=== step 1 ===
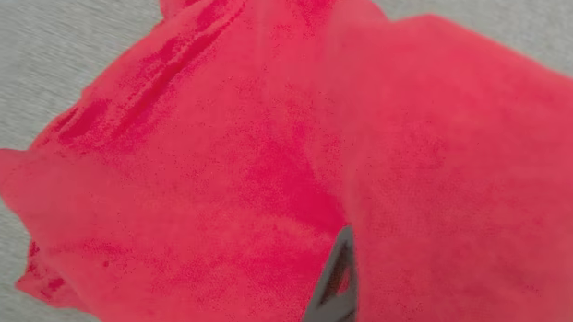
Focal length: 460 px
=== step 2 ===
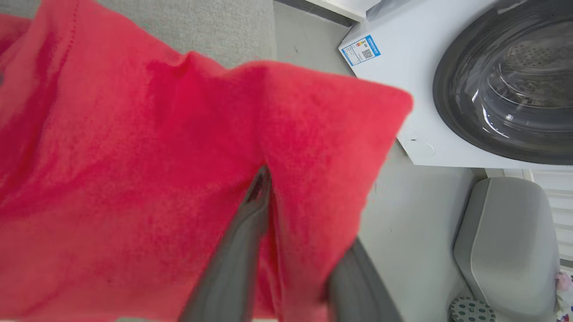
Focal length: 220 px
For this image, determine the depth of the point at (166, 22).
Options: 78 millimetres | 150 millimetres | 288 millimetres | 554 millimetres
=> 150 millimetres
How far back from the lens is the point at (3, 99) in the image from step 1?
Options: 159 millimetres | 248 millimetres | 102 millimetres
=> 248 millimetres
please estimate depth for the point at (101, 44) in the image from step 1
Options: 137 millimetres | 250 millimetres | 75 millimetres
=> 250 millimetres
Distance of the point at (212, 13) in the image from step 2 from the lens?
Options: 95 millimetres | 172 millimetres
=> 172 millimetres
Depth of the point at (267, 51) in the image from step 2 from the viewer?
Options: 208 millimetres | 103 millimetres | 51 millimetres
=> 208 millimetres
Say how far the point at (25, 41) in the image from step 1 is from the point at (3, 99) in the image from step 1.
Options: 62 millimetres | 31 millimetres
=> 31 millimetres
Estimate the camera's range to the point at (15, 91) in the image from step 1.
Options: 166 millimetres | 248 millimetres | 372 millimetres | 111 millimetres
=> 248 millimetres
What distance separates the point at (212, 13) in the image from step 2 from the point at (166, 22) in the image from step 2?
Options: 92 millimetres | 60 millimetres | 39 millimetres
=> 39 millimetres
